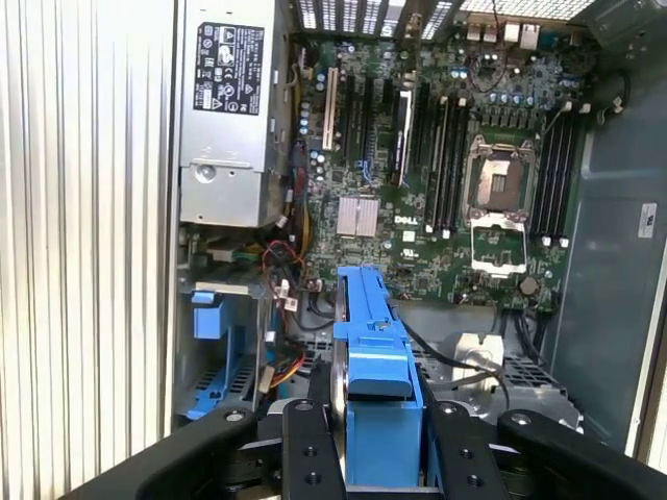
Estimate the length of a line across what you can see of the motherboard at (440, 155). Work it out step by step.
True size ≈ 29.2 cm
Edges: (429, 299), (449, 40)
Size in pixels = sqrt((449 - 429)^2 + (299 - 40)^2) = 260 px
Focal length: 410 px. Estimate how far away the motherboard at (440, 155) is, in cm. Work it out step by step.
Distance = focal length * true size / size in pixels = 410 * 29.2 / 260 = 46.0 cm
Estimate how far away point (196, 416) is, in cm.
34.8
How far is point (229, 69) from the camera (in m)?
0.313
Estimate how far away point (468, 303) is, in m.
0.496
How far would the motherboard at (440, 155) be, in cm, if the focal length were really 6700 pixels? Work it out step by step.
Distance = focal length * true size / size in pixels = 6700 * 29.2 / 260 = 752.5 cm
